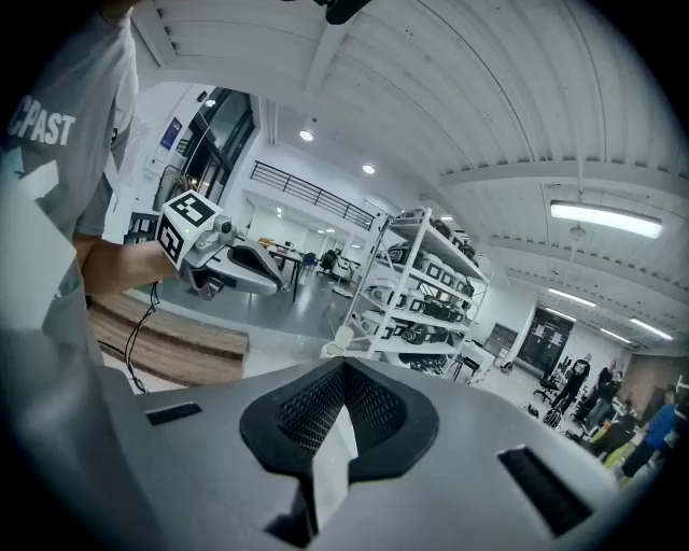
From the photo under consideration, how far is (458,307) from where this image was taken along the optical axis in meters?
2.15

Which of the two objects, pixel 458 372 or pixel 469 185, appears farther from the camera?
pixel 458 372

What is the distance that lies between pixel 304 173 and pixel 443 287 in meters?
6.41

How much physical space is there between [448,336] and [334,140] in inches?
242.03

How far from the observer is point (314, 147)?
493.7 centimetres

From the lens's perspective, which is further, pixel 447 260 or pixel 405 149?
pixel 447 260

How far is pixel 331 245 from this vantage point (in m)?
7.48

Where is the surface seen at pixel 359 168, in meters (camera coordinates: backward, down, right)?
(-5.477, -4.125, 0.426)

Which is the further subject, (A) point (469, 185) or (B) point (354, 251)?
(B) point (354, 251)

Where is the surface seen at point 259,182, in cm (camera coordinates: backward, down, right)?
(-515.7, -356.0, -330.6)

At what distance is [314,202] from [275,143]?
2885 millimetres

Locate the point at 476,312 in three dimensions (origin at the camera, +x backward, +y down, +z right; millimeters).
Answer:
(-2188, 581, 2079)

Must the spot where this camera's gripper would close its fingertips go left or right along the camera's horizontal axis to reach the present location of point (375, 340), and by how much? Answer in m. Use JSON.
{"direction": "right", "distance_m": 0.252}

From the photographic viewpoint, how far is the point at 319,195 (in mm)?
5982

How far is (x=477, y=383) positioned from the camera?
7.731 ft

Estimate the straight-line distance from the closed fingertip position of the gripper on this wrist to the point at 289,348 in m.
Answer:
1.92

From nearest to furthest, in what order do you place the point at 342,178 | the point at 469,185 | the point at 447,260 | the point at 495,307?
the point at 469,185 < the point at 447,260 < the point at 495,307 < the point at 342,178

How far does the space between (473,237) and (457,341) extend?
193.9 centimetres

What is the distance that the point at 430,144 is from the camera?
1.41m

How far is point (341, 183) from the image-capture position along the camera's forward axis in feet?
20.36

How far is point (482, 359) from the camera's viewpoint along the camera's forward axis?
2.19 metres

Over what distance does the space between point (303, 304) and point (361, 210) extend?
5.37 meters

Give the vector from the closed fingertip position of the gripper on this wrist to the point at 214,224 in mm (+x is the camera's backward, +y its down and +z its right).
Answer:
(-81, -128, -183)

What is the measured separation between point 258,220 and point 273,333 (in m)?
6.92

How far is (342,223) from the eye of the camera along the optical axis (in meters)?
6.67

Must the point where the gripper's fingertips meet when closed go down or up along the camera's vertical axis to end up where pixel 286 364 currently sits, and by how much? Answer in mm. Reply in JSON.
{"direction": "down", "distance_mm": 904}

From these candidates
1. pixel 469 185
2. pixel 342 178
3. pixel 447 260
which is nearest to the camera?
pixel 469 185
